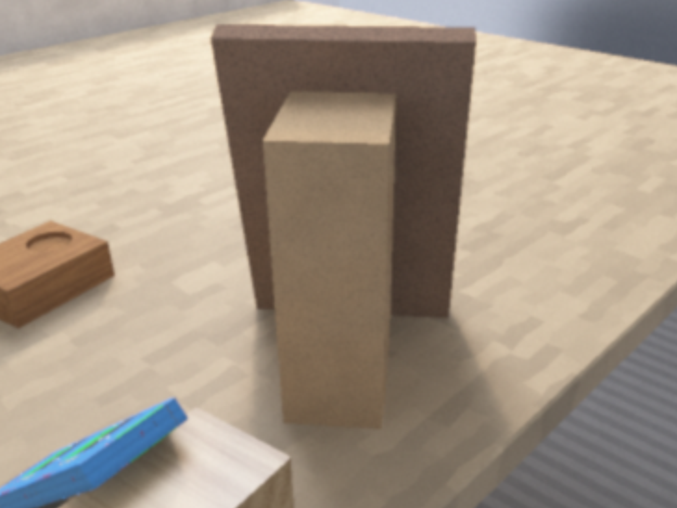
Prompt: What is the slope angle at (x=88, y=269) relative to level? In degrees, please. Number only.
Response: 90

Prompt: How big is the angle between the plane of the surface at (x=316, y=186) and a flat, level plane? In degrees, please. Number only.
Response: 90

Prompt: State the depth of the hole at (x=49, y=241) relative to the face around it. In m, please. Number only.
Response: 0.005

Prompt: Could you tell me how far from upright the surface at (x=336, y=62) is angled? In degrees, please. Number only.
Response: 14

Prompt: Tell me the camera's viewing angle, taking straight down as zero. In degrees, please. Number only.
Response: 62

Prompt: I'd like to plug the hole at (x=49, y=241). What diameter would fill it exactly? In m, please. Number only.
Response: 0.034

